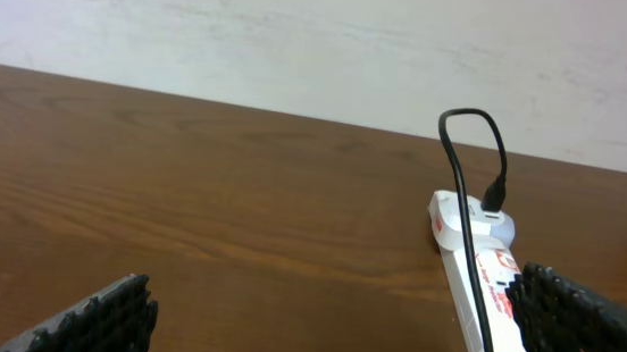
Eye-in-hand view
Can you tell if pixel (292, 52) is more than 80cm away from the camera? No.
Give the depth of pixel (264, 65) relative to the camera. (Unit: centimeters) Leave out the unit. 58.5
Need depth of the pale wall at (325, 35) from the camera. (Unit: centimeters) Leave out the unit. 55.3
